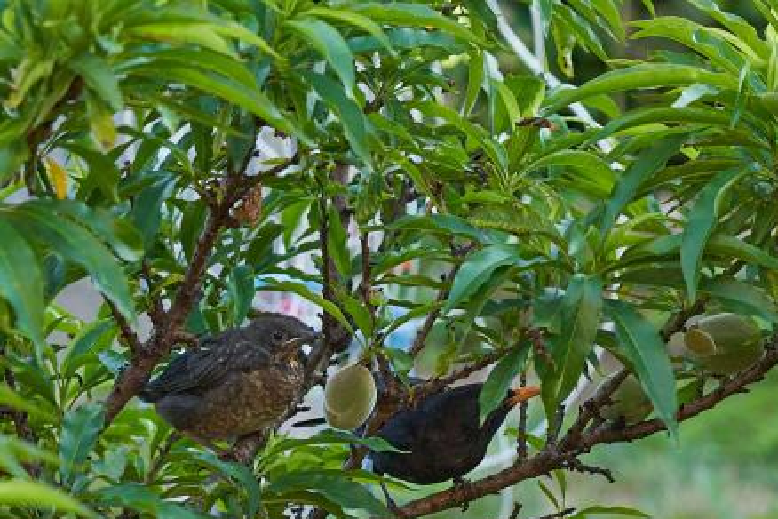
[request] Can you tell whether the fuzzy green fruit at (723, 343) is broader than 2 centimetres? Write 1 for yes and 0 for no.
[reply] 1
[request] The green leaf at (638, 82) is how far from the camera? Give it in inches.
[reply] 55.3 inches
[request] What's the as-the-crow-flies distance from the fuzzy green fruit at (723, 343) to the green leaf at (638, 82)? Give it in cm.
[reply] 17.6 centimetres
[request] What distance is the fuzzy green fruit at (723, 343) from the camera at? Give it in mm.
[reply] 1473 millimetres
